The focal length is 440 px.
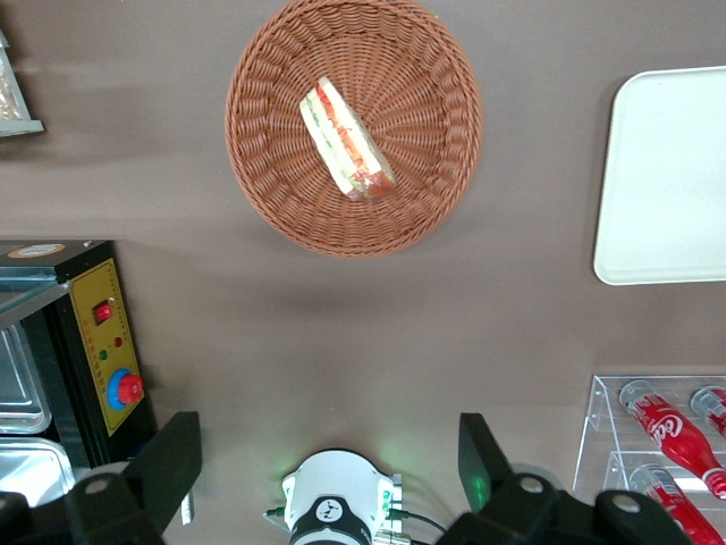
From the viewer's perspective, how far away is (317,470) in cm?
69.0

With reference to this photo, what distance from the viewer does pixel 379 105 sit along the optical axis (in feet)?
1.718

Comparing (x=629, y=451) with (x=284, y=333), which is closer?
(x=284, y=333)

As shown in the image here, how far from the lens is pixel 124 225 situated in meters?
0.610

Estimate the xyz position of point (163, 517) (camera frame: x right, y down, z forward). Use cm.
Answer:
(-5.6, 6.7, 12.2)

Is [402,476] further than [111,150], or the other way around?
[402,476]

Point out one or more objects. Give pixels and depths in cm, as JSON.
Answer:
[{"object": "sandwich", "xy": [343, 139], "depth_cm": 46.5}, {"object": "basket", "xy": [273, 183], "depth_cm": 55.7}]

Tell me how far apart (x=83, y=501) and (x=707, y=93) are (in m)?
0.681

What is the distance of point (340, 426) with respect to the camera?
0.717m

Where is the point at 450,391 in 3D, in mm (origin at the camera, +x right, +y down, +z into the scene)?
(131, 175, 682)

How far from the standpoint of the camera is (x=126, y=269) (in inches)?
24.95

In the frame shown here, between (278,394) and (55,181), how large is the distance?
437 millimetres

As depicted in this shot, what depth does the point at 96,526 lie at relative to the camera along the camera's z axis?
0.289ft

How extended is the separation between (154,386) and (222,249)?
0.271 meters

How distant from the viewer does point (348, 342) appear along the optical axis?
25.97 inches

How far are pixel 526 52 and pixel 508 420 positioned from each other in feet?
1.724

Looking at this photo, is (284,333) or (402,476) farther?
(402,476)

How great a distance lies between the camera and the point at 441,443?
2.361 feet
